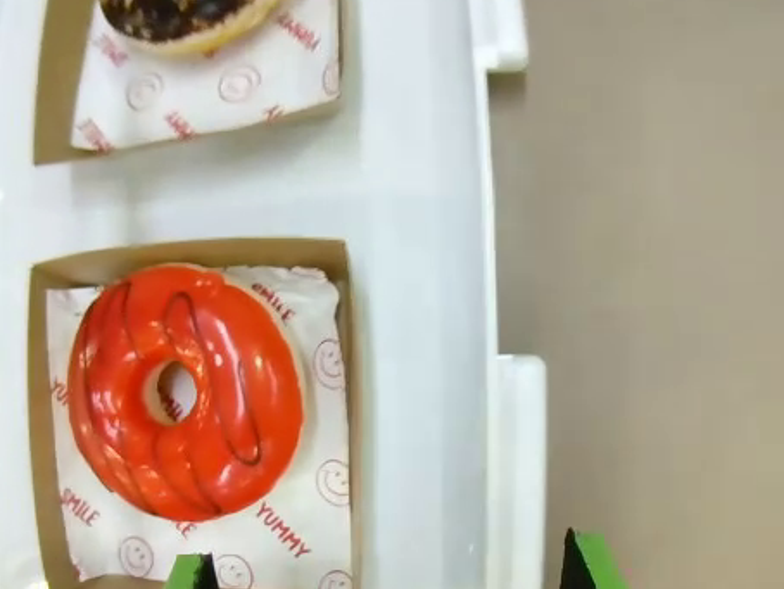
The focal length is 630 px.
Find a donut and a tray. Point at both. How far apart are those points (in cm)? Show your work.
Donut: at (194, 468), depth ≈ 20.3 cm
Tray: at (389, 175), depth ≈ 22.0 cm
Gap in the image plane ≈ 12.3 cm
Depth gap = 22.0 - 20.3 = 1.7 cm
Total distance = sqrt(gap in the image plane^2 + depth gap^2) = sqrt(12.3^2 + 1.7^2) = 12.4 cm
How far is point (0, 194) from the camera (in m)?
0.265
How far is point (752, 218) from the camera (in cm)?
19.5
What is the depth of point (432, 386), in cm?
21.8
